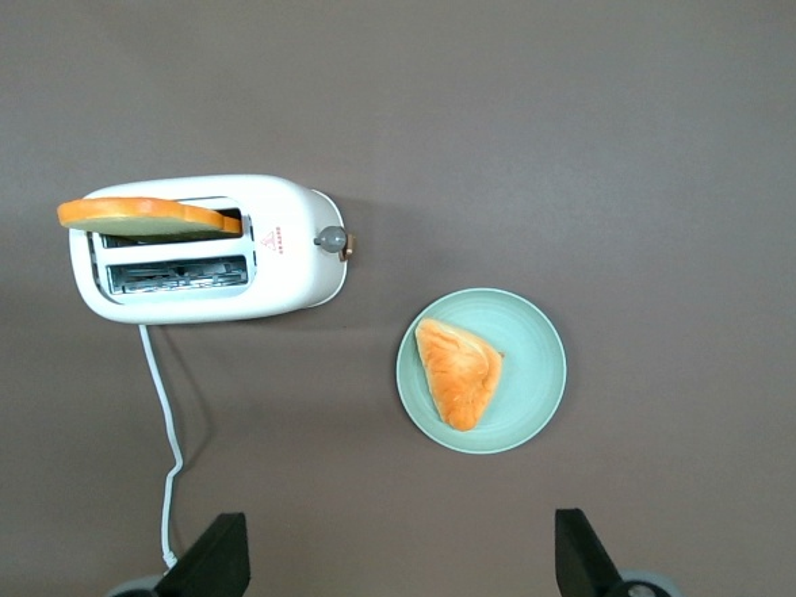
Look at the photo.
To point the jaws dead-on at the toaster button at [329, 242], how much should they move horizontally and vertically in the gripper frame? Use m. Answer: left: 0.092 m, up: 0.087 m
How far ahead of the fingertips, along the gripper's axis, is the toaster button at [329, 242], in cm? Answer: approx. 33.7 cm
